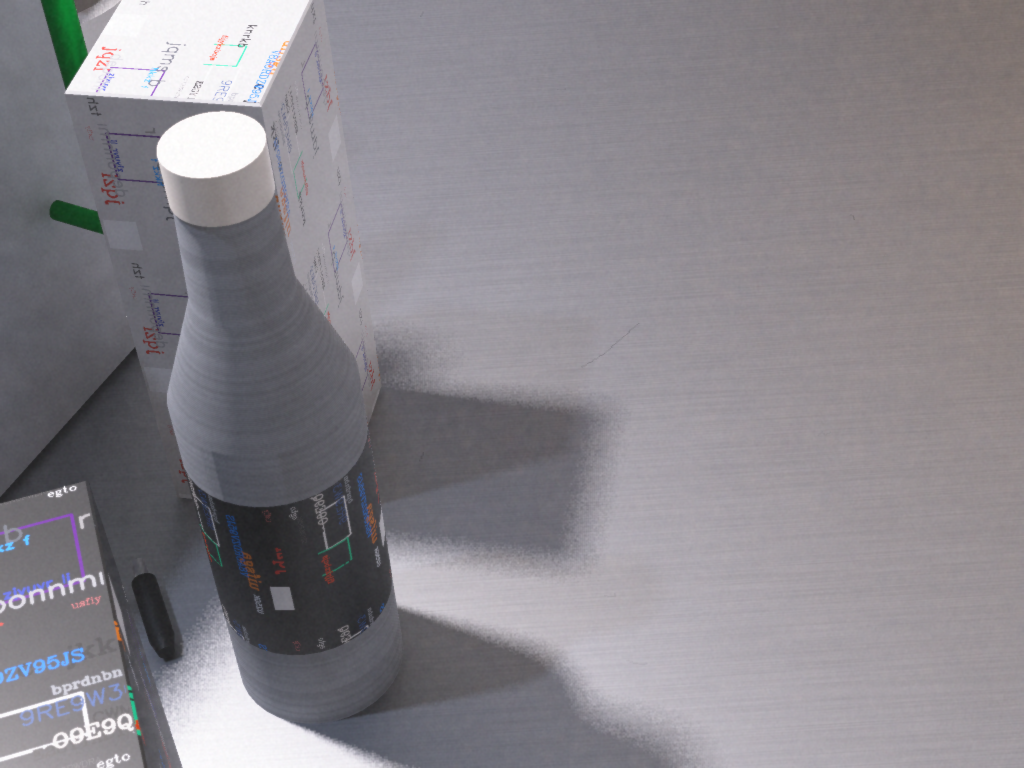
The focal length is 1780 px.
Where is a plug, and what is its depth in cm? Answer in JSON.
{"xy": [152, 610], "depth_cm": 65.8}
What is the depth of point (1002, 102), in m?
0.866
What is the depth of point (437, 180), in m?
0.847
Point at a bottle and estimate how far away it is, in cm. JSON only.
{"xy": [274, 440], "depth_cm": 53.1}
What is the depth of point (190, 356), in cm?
52.8
